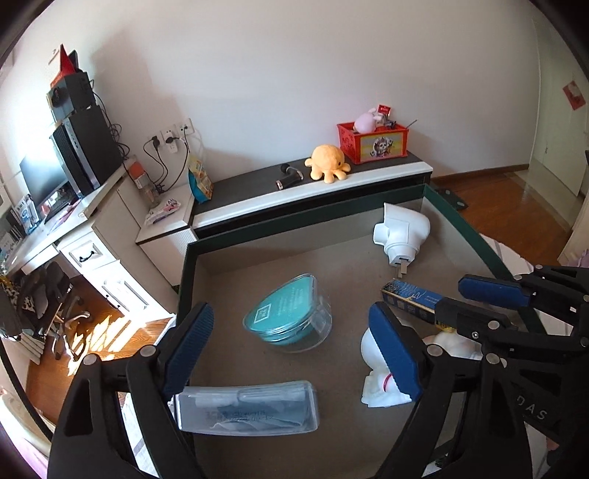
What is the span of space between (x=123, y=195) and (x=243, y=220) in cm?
59.1

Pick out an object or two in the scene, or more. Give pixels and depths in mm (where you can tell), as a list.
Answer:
- teal clear-lidded case [288, 313]
- box floor [331, 434]: 118 mm

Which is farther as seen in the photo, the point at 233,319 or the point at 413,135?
the point at 413,135

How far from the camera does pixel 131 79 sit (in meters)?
0.68

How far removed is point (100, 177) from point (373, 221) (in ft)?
3.43

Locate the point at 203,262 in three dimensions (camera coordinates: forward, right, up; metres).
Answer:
(0.230, -0.091, -0.022)

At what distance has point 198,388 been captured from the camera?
110 mm

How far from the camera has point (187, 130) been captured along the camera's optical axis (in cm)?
94.6

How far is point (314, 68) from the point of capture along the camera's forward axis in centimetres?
86.2

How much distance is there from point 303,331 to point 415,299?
9.0 centimetres

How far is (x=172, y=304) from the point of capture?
1055mm

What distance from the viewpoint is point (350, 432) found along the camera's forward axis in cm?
11.7

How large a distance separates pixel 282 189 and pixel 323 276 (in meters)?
0.78

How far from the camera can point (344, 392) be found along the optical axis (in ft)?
0.47

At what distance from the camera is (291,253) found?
25.0 cm

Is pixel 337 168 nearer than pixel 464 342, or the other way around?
pixel 464 342

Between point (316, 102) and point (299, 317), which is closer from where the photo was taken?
point (299, 317)

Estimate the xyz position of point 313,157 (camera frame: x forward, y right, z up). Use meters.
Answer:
(0.947, 0.109, 0.371)
